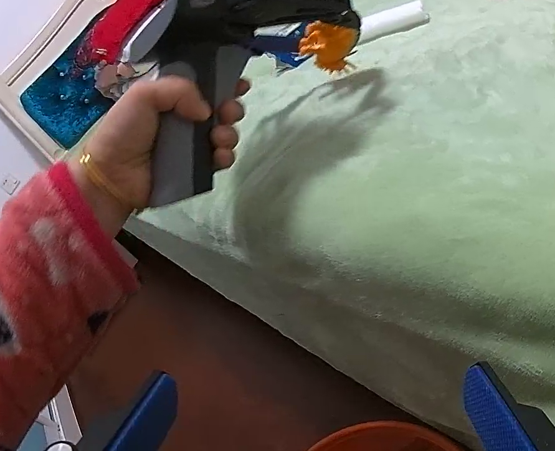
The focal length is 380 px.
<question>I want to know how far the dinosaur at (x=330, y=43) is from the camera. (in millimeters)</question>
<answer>Roughly 303 mm</answer>
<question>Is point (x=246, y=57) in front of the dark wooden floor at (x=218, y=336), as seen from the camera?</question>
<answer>Yes</answer>
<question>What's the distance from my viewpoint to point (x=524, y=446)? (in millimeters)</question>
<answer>Roughly 62 mm</answer>
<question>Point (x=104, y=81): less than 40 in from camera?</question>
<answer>No</answer>
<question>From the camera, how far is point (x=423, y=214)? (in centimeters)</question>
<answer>Roughly 18.0 cm</answer>
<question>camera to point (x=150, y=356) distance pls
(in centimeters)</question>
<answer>Roughly 110.2 cm</answer>
